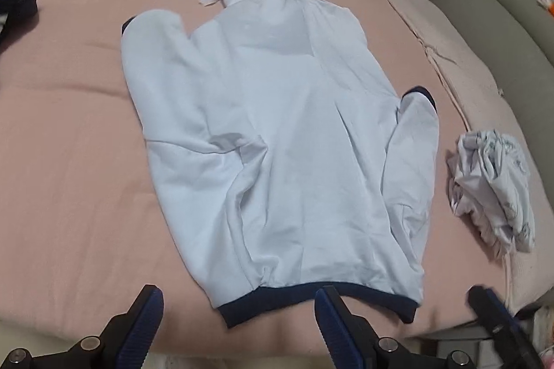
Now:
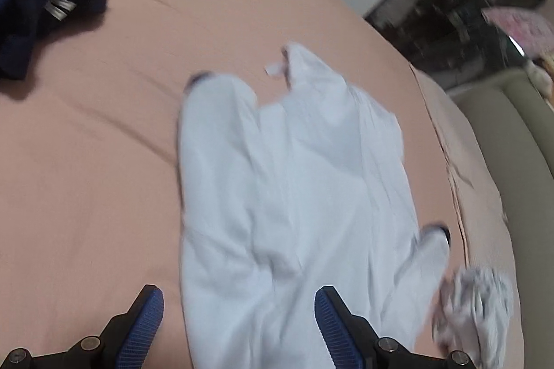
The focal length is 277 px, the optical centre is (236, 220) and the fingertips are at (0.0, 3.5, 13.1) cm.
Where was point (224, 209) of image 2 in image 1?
[176, 114]
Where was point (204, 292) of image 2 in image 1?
[176, 188]
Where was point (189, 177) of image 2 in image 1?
[139, 99]
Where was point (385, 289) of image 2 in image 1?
[379, 162]
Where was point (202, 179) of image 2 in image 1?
[153, 97]
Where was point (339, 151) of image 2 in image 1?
[289, 45]
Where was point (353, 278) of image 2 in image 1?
[336, 151]
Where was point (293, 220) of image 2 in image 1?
[250, 106]
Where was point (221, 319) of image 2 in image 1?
[199, 210]
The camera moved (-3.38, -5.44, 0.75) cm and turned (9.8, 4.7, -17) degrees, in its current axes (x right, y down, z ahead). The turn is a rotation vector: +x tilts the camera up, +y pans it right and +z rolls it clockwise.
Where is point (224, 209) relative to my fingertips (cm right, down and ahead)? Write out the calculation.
In image 1: (176, 114)
Lens distortion: too large to triangulate
Depth by eye ≈ 20.5 cm
Right of the camera = (x - centre x) × depth / focal length = (224 - 236) × 20.5 / 277 = -0.9 cm
Down from the camera = (y - centre y) × depth / focal length = (209 - 220) × 20.5 / 277 = -0.8 cm
From the fingertips = (right, down, depth) - fingertips = (-0.9, -0.8, 20.5) - (0.0, 3.5, 13.1) = (-0.9, -4.3, 7.4) cm
Would the fingertips close on that exact spot? no
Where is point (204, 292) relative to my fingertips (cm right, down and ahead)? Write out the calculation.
In image 1: (176, 188)
Lens distortion: small
Corrected for the turn = (176, 188) rotated by (-9.8, -4.7, 17) degrees = (158, 215)
Parallax in y = 215 - 292 = -77 px
Pixels from centre = 215 - 220 = -5 px
Depth = (focal length × move down - pixels from centre × move ahead) / parallax = (277 × (-5.44) - (-5) × 0.75) / (-77) = (-1506.88 - (-3.75)) / (-77) = -1503.13 / (-77) = 19.5 cm
Right of the camera ≈ -2.4 cm
Down from the camera ≈ 5.2 cm
From the fingertips = (right, down, depth) - fingertips = (-2.4, 5.2, 19.5) - (0.0, 3.5, 13.1) = (-2.4, 1.7, 6.4) cm
Would the fingertips close on that exact spot? no
